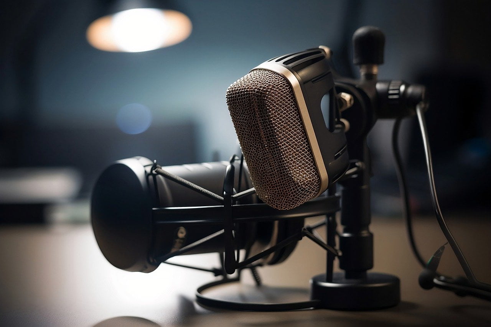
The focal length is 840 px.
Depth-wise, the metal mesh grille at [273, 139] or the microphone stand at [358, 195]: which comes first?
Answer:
the metal mesh grille
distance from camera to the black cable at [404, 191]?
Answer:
about 82.6 centimetres
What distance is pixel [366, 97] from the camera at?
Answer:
about 72.8 centimetres
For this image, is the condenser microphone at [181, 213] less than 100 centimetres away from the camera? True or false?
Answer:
true
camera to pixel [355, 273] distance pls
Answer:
about 72.6 centimetres
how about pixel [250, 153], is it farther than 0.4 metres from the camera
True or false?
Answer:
true
